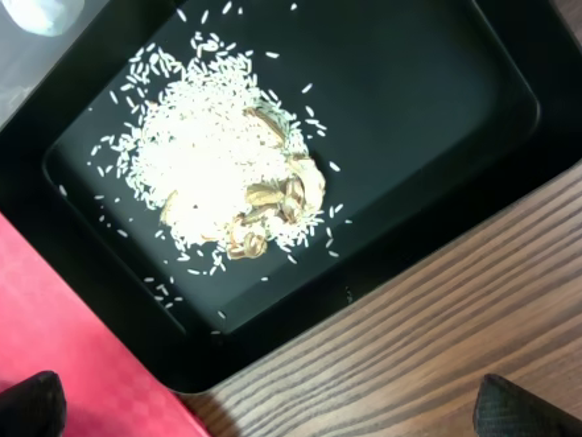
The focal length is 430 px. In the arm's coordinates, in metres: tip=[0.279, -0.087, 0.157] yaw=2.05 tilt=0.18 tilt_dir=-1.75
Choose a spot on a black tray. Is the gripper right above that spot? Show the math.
Black tray: pixel (455, 98)
Spot straight below the gripper: (310, 210)
Offset right in the picture ≈ 0.073 m
Offset up in the picture ≈ 0.061 m
Picture right, in the arm's axes = (cos(yaw), sin(yaw)) = (cos(2.05), sin(2.05)) = (-0.461, 0.887)
Picture up, in the arm's axes = (-sin(yaw), cos(yaw)) = (-0.887, -0.461)
Move = offset right * picture right + offset up * picture up = 0.073 * (-0.461, 0.887) + 0.061 * (-0.887, -0.461) = (-0.088, 0.037) m
Target = tip + move = (0.279, -0.087) + (-0.088, 0.037) = (0.191, -0.050) m
Distance to move = sqrt((-0.088)^2 + 0.037^2) = 0.095 m
Lined up (within 0.02 m)? 0.095 >= 0.02, so no
